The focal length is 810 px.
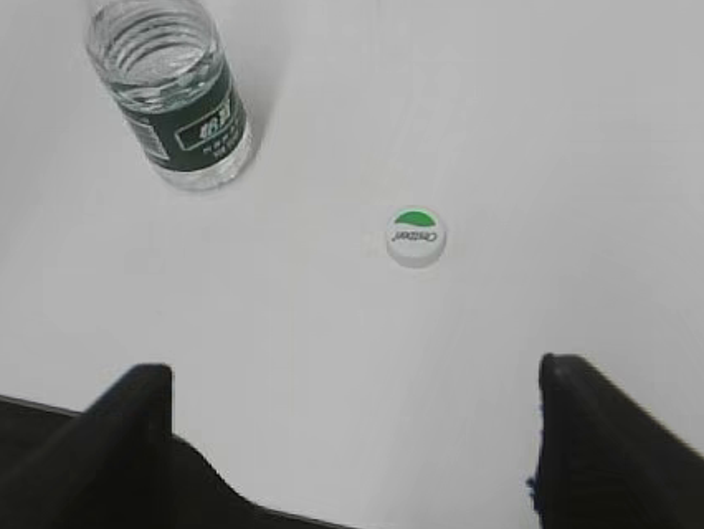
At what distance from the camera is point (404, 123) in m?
0.467

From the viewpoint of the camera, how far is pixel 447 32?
492 mm

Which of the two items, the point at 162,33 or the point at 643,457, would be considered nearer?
the point at 643,457

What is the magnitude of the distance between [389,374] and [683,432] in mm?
140

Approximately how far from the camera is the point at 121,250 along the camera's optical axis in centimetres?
44.3

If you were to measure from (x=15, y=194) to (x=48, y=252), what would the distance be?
4.5 centimetres

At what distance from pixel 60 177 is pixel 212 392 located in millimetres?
161

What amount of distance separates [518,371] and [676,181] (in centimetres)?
14.0

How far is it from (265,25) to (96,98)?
4.41 inches

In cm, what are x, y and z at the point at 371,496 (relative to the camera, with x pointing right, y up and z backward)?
(0.9, -10.7, -37.6)

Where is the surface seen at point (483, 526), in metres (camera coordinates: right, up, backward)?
(0.059, -0.118, -0.367)

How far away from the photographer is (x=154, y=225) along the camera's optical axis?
448mm

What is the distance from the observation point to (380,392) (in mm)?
398

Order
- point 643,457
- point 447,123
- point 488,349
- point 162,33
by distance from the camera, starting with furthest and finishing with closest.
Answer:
point 447,123 → point 488,349 → point 162,33 → point 643,457

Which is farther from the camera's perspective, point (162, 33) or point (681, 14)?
point (681, 14)

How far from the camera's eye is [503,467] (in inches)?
14.86

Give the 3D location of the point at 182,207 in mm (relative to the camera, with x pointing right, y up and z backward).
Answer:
(-94, 32, -452)

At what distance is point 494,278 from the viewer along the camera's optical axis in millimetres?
420

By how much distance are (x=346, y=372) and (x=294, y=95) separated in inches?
6.93

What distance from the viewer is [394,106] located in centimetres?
47.2

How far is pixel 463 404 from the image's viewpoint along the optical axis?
1.286 feet

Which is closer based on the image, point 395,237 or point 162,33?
point 162,33

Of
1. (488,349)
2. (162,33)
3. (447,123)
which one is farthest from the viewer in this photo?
(447,123)
